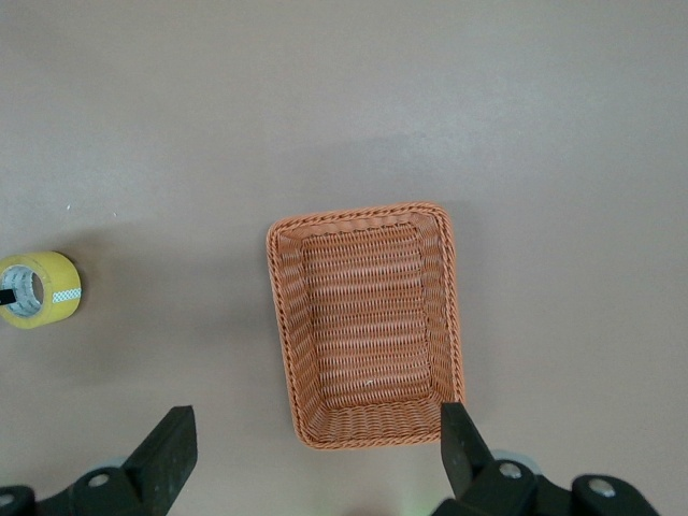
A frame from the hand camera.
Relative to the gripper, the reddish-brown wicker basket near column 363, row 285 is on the right.
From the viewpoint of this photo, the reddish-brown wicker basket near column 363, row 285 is 60.9 centimetres away.
